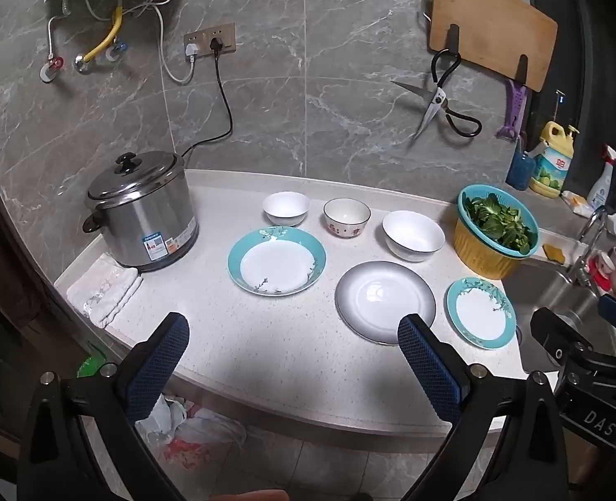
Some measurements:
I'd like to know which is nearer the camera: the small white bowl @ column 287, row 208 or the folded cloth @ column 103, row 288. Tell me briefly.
the folded cloth
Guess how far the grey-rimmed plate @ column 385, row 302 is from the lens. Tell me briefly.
I'd estimate 486 mm.
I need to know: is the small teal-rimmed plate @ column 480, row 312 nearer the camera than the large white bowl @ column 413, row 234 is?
yes
